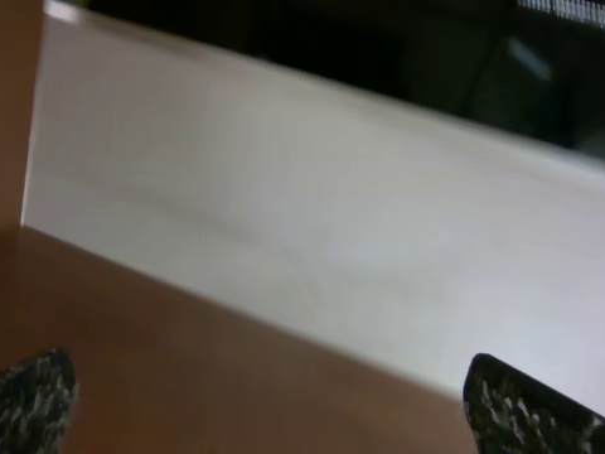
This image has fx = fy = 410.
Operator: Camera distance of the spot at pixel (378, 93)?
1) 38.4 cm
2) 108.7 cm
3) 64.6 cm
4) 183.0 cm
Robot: 3) 64.6 cm
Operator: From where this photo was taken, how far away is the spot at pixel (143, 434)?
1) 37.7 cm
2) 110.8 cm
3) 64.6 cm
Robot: 1) 37.7 cm
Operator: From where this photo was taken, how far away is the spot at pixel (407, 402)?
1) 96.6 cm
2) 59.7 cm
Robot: 2) 59.7 cm
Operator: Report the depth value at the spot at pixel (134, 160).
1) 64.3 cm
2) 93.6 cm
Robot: 1) 64.3 cm
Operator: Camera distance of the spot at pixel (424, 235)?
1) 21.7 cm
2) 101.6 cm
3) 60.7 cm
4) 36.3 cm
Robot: 3) 60.7 cm
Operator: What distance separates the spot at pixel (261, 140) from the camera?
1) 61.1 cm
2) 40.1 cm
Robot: 1) 61.1 cm
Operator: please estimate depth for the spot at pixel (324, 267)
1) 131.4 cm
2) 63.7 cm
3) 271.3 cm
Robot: 2) 63.7 cm
